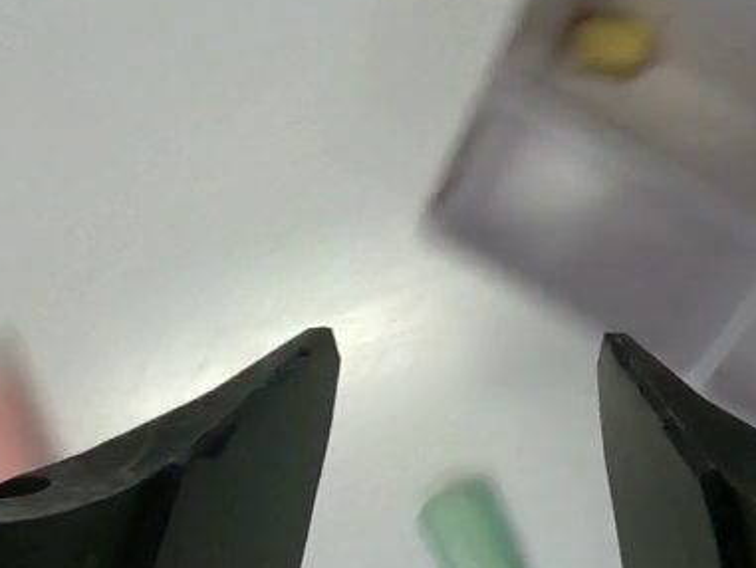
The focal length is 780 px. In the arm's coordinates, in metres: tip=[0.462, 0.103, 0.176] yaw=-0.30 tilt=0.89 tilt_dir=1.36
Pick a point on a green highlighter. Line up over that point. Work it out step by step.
Green highlighter: at (465, 525)
Where the gripper would land: (522, 306)
Gap right in the image ≈ -0.021 m
Gap up in the image ≈ -0.082 m
Image right, in the arm's axes = (cos(yaw), sin(yaw)) = (cos(-0.30), sin(-0.30)) = (0.955, -0.296)
Image up, in the arm's axes = (-sin(yaw), cos(yaw)) = (0.296, 0.955)
Move = gap right · image right + gap up · image up = -0.021 · (0.955, -0.296) + (-0.082) · (0.296, 0.955) = (-0.044, -0.072) m
New position = tip + move = (0.462, 0.103) + (-0.044, -0.072) = (0.418, 0.031) m
Length of the move = √((-0.044)² + (-0.072)²) = 0.084 m
Lined up already (within 0.02 m)? 0.084 ≥ 0.02, so no
